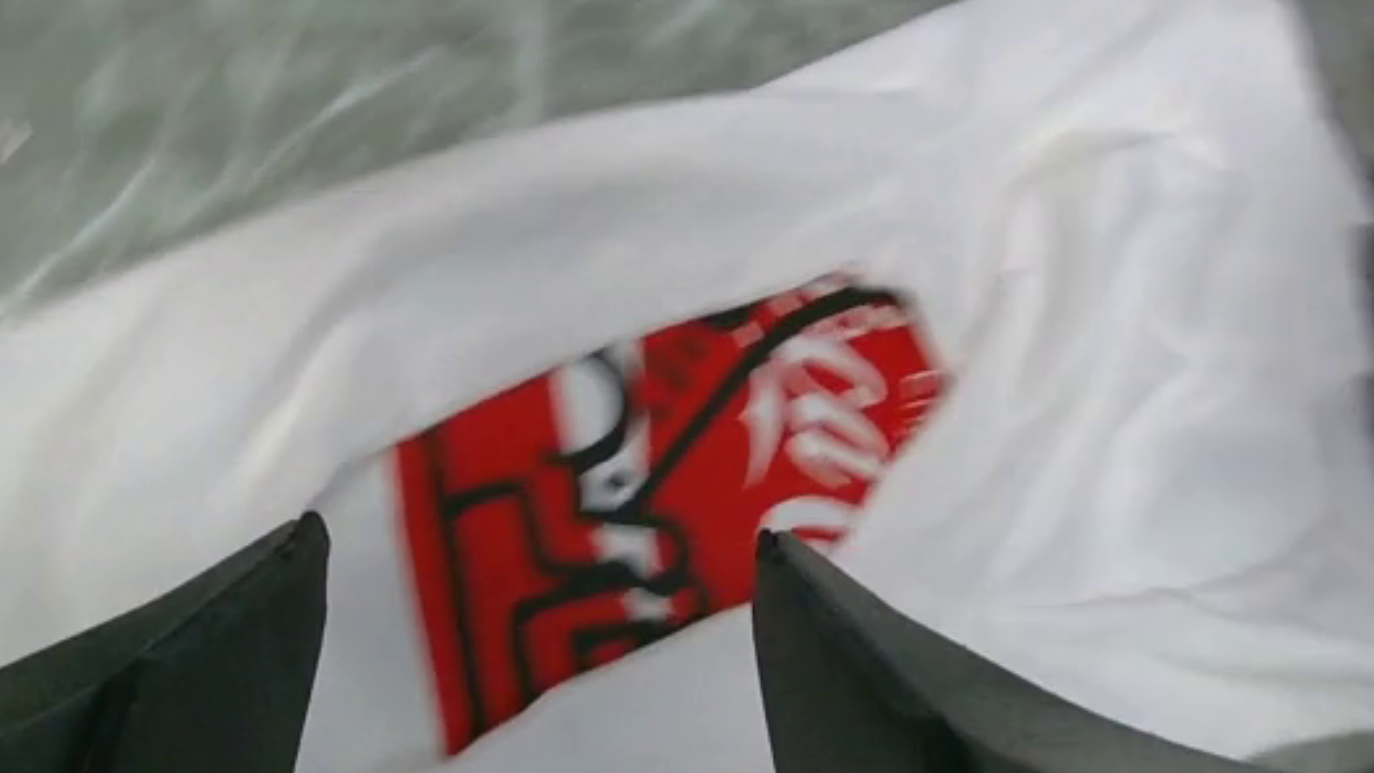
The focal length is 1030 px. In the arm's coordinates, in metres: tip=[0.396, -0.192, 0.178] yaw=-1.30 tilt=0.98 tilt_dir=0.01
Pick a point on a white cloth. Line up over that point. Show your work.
White cloth: at (1085, 160)
Going straight down, the gripper lands at: (365, 513)
Error right in the image: about 0.269 m
Error up in the image: about 0.136 m
Image right, in the arm's axes = (cos(yaw), sin(yaw)) = (cos(-1.30), sin(-1.30)) = (0.267, -0.964)
Image up, in the arm's axes = (-sin(yaw), cos(yaw)) = (0.964, 0.267)
Move = error right * image right + error up * image up = 0.269 * (0.267, -0.964) + 0.136 * (0.964, 0.267) = (0.203, -0.223) m
Goal = tip + move = (0.396, -0.192) + (0.203, -0.223) = (0.599, -0.415) m
Length of the move = sqrt(0.203^2 + (-0.223)^2) = 0.302 m
Lined up already (within 0.02 m)? 0.302 >= 0.02, so no
